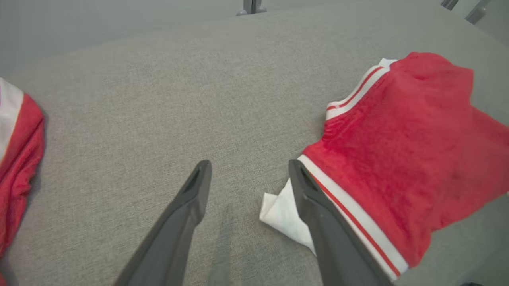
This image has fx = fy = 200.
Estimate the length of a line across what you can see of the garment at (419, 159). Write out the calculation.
Real size ≈ 16.6 cm
Edge pixels: (360, 82), (464, 217)
Size in the image = √((464 - 360)² + (217 - 82)²) = 170 px
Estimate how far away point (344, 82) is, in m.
0.262
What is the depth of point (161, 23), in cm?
54.6
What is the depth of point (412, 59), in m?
0.240
